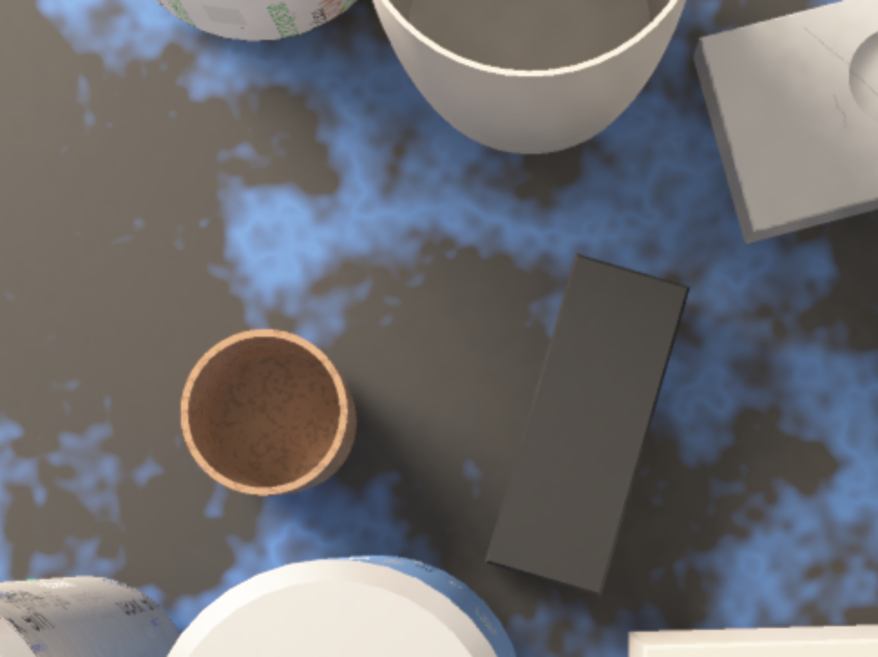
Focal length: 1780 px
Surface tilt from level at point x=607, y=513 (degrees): 0
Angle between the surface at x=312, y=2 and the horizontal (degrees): 90
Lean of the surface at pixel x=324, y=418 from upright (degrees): 90
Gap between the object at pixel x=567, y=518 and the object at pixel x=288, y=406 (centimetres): 4.0
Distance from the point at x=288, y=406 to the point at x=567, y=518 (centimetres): 7.9
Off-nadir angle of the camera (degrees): 8
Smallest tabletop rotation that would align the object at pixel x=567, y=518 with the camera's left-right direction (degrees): 73
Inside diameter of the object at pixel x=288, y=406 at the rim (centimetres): 3.6
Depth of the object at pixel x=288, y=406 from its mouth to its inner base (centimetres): 3.1
